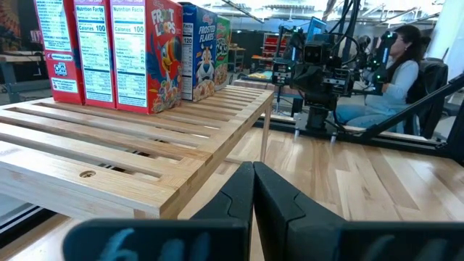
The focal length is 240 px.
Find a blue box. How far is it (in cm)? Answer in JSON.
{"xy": [200, 19], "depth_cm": 29.7}
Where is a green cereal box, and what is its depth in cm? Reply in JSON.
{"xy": [222, 28], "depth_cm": 39.5}
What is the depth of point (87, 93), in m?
0.265
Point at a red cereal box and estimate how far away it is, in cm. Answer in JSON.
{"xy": [92, 46], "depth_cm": 24.4}
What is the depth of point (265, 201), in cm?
7.9
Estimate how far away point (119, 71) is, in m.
0.243
